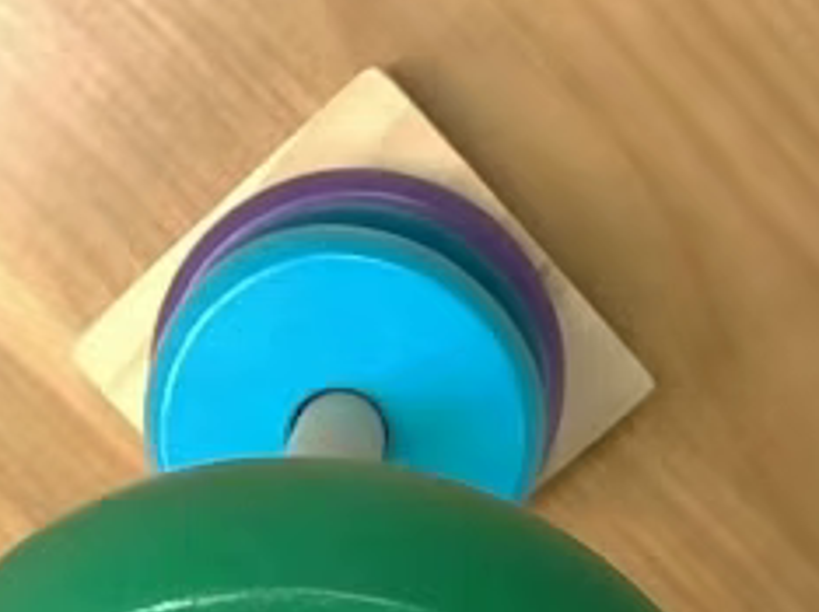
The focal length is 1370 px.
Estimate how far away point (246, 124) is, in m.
0.278
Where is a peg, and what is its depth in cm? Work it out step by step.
Pixel: (341, 424)
Edges: (295, 426), (383, 426)
Size in the image = 383 − 295 = 88 px
Real size ≈ 1.3 cm
Distance from the camera = focal length × real size / size in the image = 1370 × 1.3 / 88 = 20.2 cm
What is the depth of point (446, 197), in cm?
24.5
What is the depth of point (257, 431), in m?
0.215
